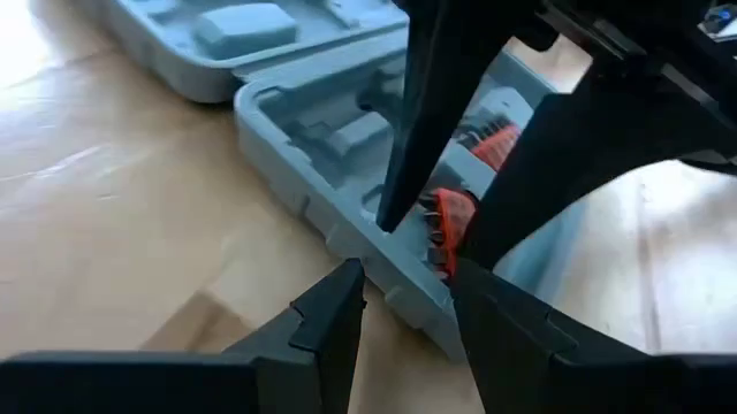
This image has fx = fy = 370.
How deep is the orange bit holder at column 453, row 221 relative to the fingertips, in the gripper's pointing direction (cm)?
About 4.3 centimetres along the axis.

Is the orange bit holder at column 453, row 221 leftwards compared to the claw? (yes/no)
No

